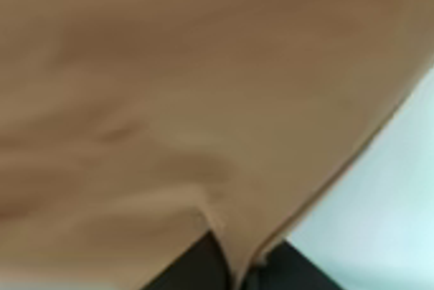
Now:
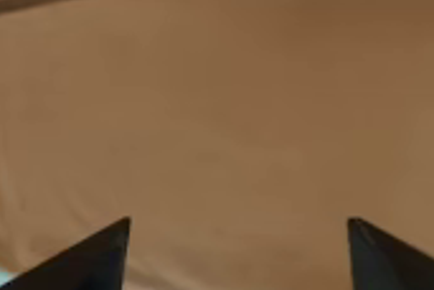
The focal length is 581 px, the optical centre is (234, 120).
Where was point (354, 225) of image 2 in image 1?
on the gripper
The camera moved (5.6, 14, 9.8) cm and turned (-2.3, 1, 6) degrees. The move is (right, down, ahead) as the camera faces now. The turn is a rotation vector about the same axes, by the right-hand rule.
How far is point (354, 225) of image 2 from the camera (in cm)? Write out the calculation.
In image 1: it moves with the camera, so can't triangulate
Estimated depth ≈ 19.0 cm
